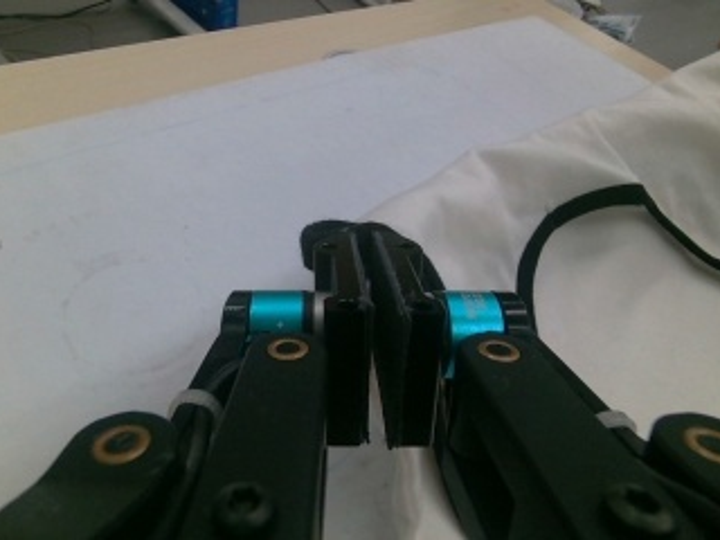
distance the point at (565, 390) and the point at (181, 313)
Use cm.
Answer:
14.8
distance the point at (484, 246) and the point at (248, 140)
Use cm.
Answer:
13.3
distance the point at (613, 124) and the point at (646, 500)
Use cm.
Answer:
24.2
